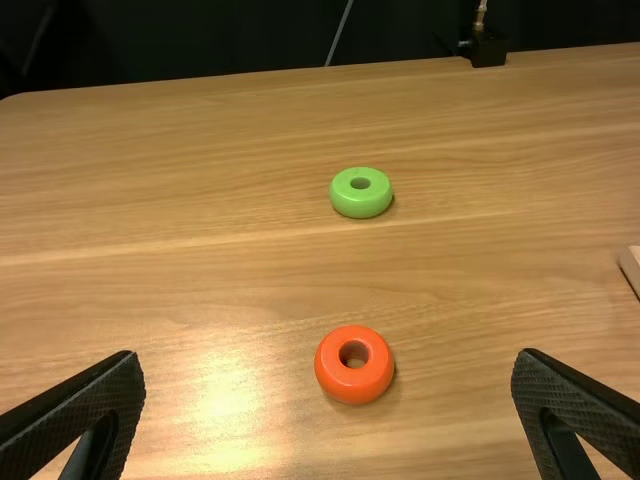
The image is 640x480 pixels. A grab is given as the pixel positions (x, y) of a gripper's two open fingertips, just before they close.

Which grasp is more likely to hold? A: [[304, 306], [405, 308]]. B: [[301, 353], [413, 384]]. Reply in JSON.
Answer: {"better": "B", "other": "misses"}

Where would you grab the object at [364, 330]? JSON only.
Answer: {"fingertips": [[296, 369], [411, 373]]}

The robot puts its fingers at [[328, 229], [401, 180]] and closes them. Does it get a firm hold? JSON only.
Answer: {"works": true}

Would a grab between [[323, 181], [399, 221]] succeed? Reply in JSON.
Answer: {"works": true}

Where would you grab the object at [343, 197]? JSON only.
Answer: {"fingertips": [[317, 198], [404, 199]]}

